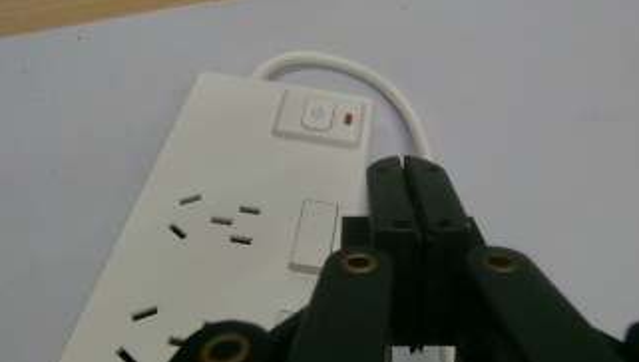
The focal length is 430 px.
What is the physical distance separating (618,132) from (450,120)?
0.325ft

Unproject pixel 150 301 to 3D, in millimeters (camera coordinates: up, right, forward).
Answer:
(-40, -56, 150)

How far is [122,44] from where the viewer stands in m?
0.252

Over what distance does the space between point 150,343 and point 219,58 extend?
162mm

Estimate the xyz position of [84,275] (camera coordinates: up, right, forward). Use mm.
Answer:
(-37, -92, 180)

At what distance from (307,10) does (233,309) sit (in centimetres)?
20.1

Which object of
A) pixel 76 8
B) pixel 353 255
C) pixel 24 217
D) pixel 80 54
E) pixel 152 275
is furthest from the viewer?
pixel 76 8

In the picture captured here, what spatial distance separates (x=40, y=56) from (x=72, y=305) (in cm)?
14.6

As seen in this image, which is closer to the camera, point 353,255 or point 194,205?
point 353,255

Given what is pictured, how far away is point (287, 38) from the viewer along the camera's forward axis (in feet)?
0.861

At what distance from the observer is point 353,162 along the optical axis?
0.604 feet

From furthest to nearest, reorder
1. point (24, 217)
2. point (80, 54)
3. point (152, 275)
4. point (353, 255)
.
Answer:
point (80, 54), point (24, 217), point (152, 275), point (353, 255)

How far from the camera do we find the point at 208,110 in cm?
19.7

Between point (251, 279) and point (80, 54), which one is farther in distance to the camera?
point (80, 54)

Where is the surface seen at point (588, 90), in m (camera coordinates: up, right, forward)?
(0.056, 0.165, 0.250)

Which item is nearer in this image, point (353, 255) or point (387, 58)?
point (353, 255)

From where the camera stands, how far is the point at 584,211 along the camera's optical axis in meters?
0.203

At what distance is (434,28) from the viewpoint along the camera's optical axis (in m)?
0.275

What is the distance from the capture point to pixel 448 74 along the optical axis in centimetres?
25.2

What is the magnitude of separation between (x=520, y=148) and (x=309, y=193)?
12.4 centimetres

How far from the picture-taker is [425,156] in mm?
202

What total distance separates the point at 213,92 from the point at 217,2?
0.105 meters

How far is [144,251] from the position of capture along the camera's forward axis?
0.523ft
